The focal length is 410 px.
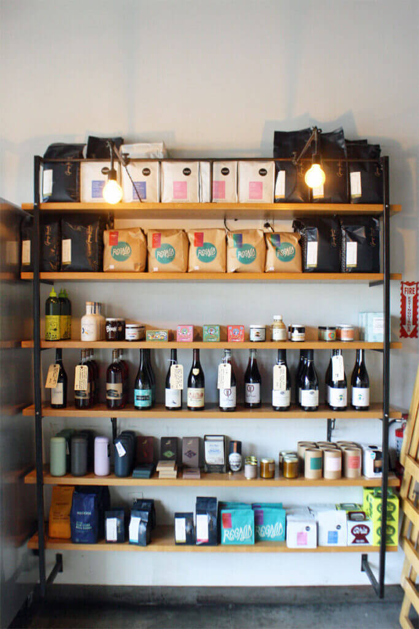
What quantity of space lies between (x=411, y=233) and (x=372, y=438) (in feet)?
3.86

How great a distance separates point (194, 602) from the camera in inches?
89.5

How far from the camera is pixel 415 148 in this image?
7.52ft

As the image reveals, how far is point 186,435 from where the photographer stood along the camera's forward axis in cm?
229

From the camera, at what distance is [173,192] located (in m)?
2.03

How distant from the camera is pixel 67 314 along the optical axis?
2.17 m

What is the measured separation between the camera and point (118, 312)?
7.53 ft

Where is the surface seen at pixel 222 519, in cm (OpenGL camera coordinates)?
(7, -105, -208)

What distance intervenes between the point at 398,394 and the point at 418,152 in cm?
137

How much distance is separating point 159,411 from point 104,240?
0.91 m

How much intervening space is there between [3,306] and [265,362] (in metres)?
1.39

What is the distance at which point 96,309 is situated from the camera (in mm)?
2162

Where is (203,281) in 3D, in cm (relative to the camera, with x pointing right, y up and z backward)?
(-3, 18, -221)

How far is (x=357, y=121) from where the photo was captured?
2299mm

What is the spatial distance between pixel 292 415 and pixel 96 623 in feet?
4.93

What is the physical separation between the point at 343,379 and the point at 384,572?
39.1 inches

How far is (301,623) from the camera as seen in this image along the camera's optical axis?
7.01 feet

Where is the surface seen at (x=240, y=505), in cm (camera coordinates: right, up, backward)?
(16, -102, -216)
